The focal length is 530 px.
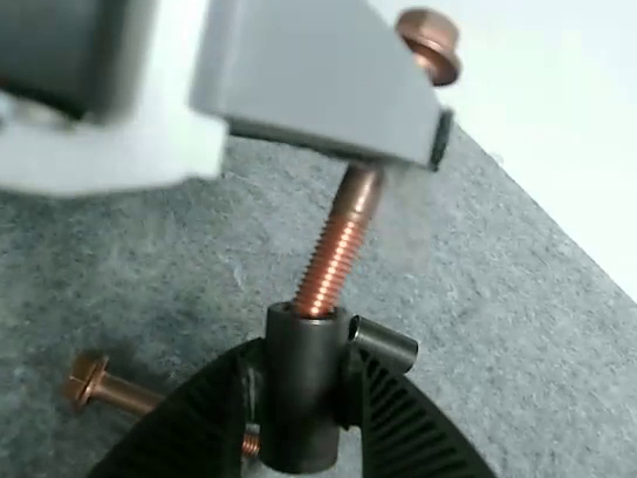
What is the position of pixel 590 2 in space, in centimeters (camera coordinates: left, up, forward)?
(-20.1, 17.4, 39.2)

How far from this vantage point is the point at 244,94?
6.6 cm

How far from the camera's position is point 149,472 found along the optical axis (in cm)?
8.1

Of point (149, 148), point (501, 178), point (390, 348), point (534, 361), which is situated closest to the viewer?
point (149, 148)

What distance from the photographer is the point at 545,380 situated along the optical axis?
0.305 metres

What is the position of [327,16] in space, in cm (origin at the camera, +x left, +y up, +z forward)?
(-0.1, 3.0, 7.3)

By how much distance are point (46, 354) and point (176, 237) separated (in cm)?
7.9

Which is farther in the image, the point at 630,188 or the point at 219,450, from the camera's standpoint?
the point at 630,188

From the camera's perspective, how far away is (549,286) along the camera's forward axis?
1.228 ft

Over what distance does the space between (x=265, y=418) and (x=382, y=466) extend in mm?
39

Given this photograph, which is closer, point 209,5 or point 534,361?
point 209,5

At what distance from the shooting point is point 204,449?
0.292ft

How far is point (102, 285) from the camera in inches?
8.46

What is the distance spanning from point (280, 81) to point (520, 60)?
1.383 ft

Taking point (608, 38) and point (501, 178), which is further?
point (501, 178)

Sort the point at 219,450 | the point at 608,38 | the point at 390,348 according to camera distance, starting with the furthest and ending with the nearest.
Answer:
the point at 608,38 → the point at 390,348 → the point at 219,450

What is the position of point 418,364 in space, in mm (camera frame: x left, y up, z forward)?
(-51, -64, 267)

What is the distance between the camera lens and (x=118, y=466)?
0.081 meters

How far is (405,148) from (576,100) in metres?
0.377

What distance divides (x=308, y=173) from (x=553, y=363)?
0.625ft

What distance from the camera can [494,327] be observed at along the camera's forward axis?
0.316 metres

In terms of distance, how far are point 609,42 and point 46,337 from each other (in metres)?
0.412

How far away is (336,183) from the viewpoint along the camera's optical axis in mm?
336
